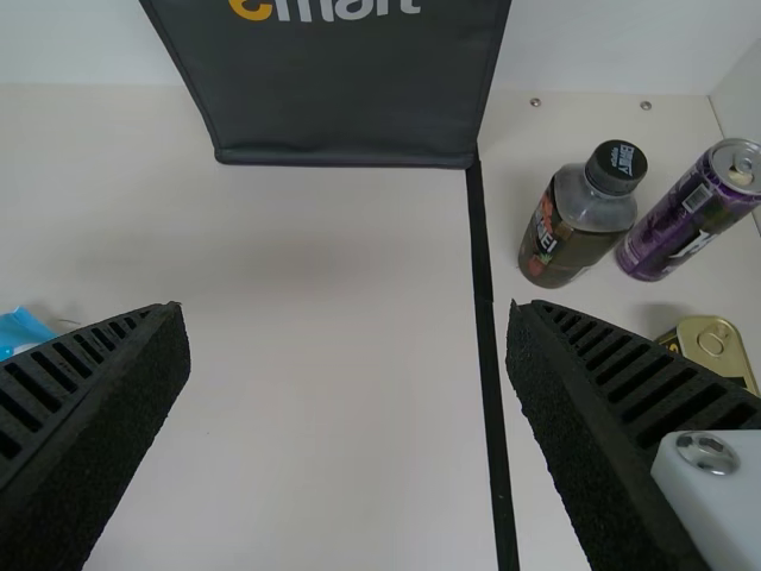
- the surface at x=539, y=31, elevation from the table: 82 mm
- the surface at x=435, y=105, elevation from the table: 89 mm
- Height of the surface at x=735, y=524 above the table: 377 mm
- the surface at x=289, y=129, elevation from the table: 52 mm
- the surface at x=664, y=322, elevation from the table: 0 mm
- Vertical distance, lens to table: 436 mm
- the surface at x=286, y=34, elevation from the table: 167 mm
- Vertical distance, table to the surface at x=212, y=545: 0 mm
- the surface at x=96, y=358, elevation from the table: 349 mm
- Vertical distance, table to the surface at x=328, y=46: 155 mm
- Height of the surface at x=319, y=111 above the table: 78 mm
